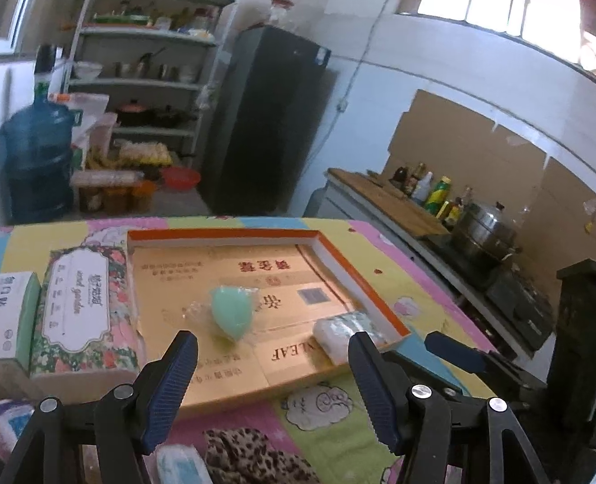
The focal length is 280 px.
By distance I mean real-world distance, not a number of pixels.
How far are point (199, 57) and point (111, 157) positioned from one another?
1.174 meters

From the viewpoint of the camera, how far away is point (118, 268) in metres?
0.214

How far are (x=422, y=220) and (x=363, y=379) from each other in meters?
1.251

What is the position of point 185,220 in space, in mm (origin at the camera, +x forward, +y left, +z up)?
(418, 178, 37)

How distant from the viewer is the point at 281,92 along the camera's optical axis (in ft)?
5.815

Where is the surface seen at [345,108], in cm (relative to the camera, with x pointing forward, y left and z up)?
(192.9, -37.2, 101.7)

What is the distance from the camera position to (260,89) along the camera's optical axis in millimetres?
1684

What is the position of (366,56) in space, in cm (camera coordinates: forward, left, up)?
(170.4, -53.5, 138.5)

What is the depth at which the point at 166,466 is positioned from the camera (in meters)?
0.106

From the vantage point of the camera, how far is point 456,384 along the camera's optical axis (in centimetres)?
30.8

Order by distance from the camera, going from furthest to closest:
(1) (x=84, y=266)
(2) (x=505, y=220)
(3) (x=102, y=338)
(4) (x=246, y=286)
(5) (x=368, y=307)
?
(2) (x=505, y=220) > (5) (x=368, y=307) > (4) (x=246, y=286) > (1) (x=84, y=266) > (3) (x=102, y=338)

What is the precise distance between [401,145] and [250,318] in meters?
1.642

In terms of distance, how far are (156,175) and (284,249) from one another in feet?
3.250

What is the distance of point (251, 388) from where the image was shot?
0.222m

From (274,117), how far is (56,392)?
2034 mm

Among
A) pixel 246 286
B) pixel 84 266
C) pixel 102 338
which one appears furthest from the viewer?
pixel 246 286

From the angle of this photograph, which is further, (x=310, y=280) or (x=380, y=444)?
(x=310, y=280)

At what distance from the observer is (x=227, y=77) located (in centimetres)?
182.9

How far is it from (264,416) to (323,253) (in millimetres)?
286

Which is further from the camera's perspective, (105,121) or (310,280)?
(105,121)

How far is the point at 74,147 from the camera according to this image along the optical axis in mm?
853

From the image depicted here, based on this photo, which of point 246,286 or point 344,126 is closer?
point 246,286

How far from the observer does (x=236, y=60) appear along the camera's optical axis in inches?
67.57
